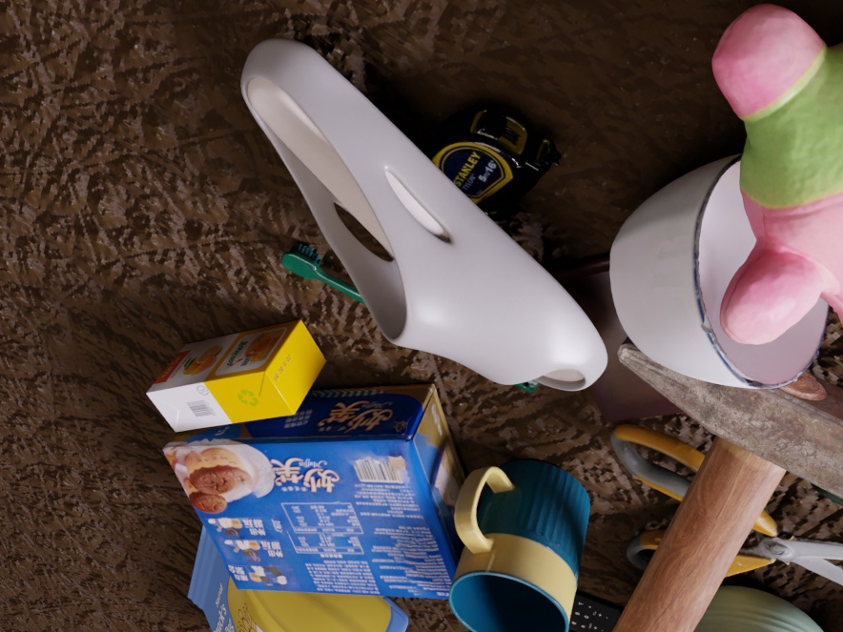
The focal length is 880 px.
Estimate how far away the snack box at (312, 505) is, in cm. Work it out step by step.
Opposite edges: (173, 472), (462, 472)
True span ≈ 22.2 cm
Span in pixels = 462 − 173 = 289 px
Distance from the camera = focal length × true span ÷ span in pixels = 880 × 22.2 ÷ 289 = 67.6 cm
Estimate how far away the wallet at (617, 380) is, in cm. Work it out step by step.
Opposite edges: (570, 262), (643, 418)
True span ≈ 10.5 cm
Span in pixels = √((643 − 570)² + (418 − 262)²) = 172 px
Distance from the camera = focal length × true span ÷ span in pixels = 880 × 10.5 ÷ 172 = 53.7 cm
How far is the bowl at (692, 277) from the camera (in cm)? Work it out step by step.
Opposite edges: (659, 189), (777, 387)
True span ≈ 11.6 cm
Span in pixels = √((777 − 659)² + (387 − 189)²) = 230 px
Distance from the camera = focal length × true span ÷ span in pixels = 880 × 11.6 ÷ 230 = 44.4 cm
